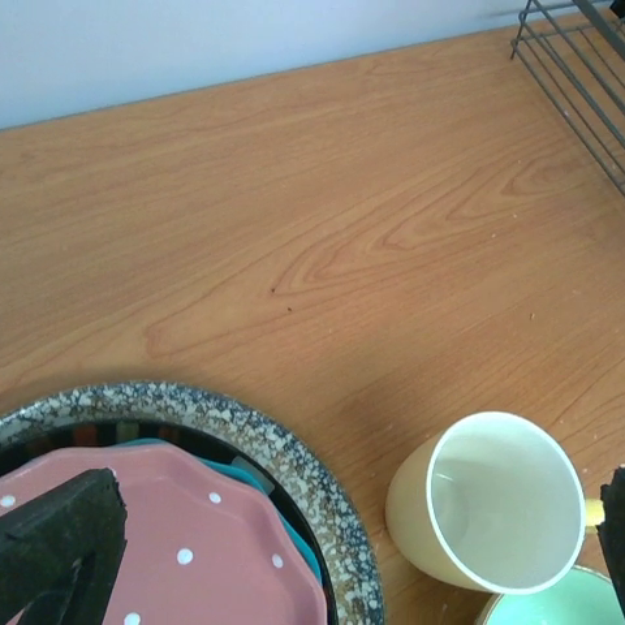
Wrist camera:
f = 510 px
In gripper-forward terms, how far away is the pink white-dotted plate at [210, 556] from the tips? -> Approx. 9.7 cm.
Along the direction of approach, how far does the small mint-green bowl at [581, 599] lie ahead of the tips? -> Approx. 11.6 cm.
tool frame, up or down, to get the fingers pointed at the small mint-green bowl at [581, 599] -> Down.
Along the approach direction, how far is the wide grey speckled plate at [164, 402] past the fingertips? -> Approx. 17.4 cm.
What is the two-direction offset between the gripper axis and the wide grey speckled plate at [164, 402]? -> Left: 11.3 cm and down: 9.9 cm.
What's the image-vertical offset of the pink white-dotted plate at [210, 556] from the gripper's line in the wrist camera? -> Down: 13.3 cm.
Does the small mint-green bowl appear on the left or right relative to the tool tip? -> Right.
